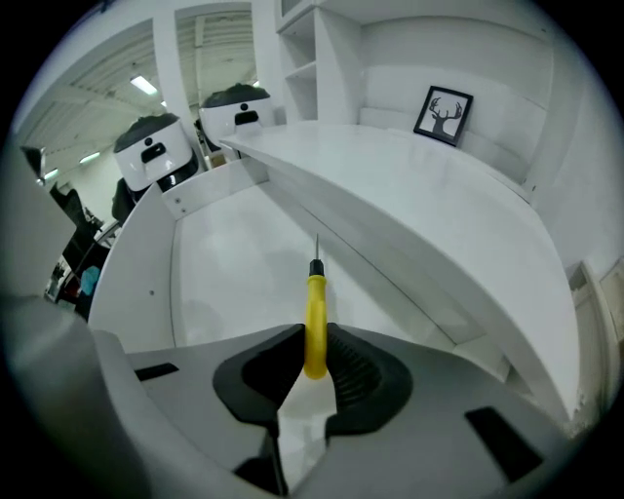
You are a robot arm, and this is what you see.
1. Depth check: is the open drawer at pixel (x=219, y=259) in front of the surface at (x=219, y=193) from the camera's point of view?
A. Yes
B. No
A. Yes
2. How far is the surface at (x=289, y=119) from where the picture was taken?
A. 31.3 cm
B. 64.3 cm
B. 64.3 cm
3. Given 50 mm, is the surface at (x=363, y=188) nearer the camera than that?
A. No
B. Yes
A. No
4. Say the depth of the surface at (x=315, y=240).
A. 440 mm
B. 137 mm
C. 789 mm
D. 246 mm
D. 246 mm
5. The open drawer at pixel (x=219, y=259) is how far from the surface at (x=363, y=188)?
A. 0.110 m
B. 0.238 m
B. 0.238 m
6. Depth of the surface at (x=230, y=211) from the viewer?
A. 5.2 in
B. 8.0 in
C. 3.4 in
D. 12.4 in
D. 12.4 in
